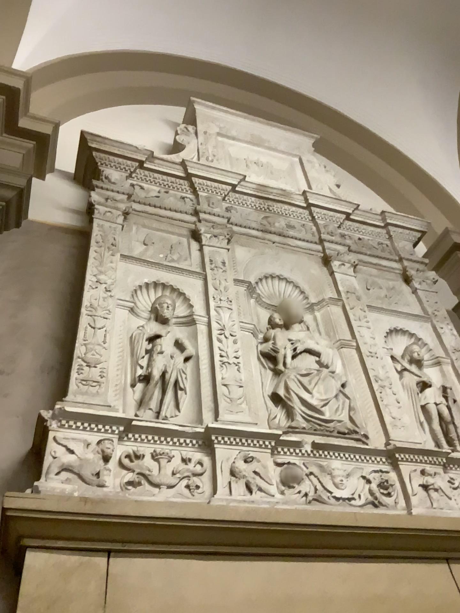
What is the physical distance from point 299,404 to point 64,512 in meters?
1.08

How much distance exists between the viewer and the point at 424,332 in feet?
9.41

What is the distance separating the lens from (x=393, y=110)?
13.9ft

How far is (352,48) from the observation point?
4.21m

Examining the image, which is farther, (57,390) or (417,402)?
(417,402)

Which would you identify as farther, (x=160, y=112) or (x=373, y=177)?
(x=373, y=177)

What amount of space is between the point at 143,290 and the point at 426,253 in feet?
6.89

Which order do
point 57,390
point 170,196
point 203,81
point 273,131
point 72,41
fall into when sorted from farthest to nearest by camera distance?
1. point 203,81
2. point 273,131
3. point 72,41
4. point 170,196
5. point 57,390

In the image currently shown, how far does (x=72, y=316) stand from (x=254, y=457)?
3.42 ft

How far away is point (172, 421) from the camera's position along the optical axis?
76.0 inches

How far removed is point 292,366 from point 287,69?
300cm

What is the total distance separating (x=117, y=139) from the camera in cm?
307

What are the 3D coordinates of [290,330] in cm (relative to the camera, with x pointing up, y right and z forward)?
(-13, 29, 256)

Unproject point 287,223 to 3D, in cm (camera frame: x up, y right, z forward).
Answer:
(51, 35, 317)

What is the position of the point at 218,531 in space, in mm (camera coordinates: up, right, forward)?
(-694, -39, 1576)

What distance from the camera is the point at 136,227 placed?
2.68 meters

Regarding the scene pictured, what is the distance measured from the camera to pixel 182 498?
1675mm

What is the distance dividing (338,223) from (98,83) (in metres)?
1.93

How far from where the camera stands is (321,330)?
2629mm

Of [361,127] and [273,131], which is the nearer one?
[273,131]

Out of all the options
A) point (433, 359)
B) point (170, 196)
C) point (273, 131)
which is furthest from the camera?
point (273, 131)

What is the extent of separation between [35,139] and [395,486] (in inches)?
95.3

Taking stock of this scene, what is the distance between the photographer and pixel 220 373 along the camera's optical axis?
2148mm
